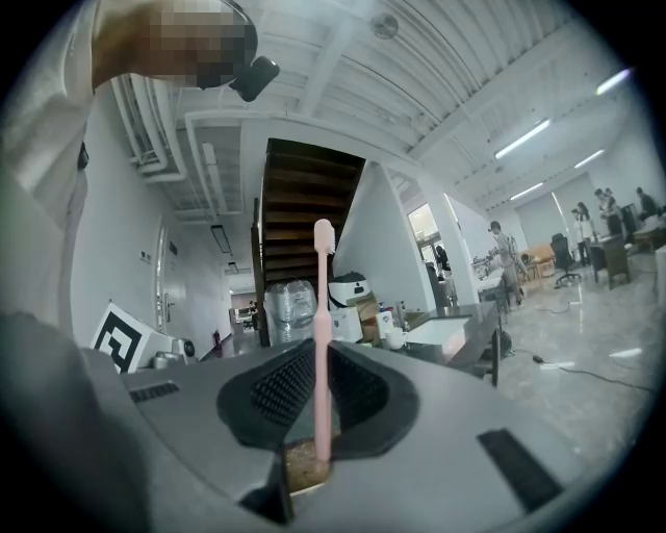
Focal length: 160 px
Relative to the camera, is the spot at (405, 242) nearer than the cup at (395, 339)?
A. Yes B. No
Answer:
B.
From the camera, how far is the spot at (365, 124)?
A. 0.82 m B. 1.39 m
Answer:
B.
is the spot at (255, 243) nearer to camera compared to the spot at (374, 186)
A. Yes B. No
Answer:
B.
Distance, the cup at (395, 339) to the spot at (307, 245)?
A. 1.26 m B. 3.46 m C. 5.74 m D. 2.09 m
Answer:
D.
